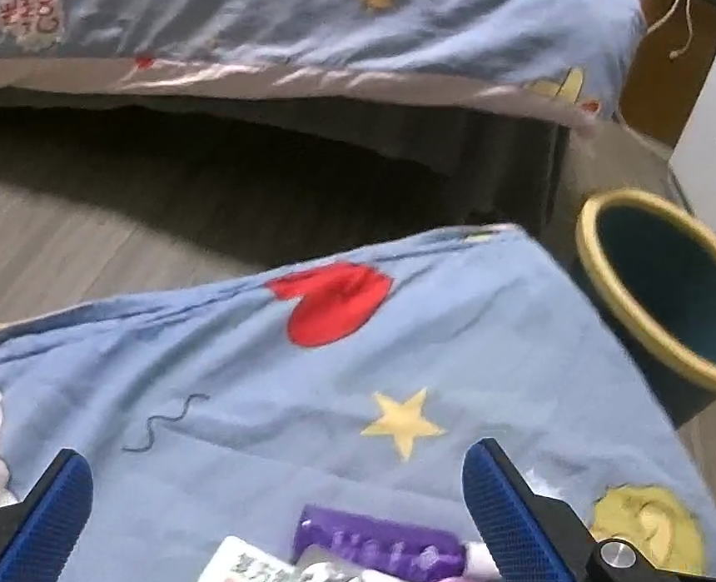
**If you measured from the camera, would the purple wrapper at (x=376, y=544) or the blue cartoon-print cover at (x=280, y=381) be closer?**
The purple wrapper

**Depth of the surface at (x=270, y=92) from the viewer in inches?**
22.9 in

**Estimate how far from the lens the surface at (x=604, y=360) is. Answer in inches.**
14.8 in

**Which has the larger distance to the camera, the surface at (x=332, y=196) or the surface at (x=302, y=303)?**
The surface at (x=332, y=196)

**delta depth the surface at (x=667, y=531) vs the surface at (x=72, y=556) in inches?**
2.9 in

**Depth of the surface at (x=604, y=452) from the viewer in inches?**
12.5 in

